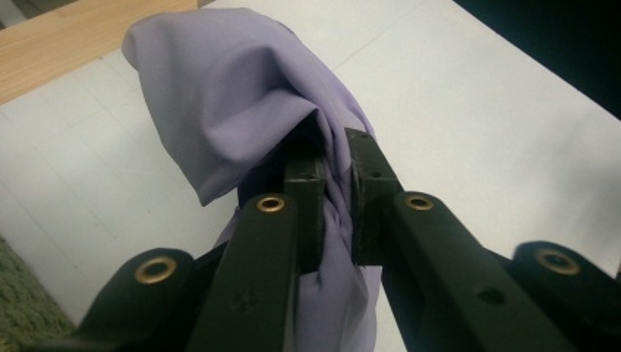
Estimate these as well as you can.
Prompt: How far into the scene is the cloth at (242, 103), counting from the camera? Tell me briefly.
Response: About 10.3 centimeters from the camera.

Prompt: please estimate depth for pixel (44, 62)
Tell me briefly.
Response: That's 29.3 centimeters.

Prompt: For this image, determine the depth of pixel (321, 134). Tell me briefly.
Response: Depth: 10.0 centimeters.

